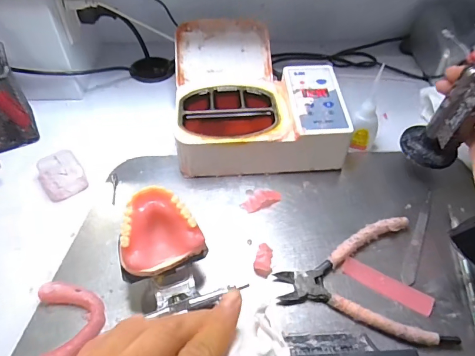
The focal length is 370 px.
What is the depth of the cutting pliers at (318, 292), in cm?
32.9
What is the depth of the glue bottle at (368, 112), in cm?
41.3
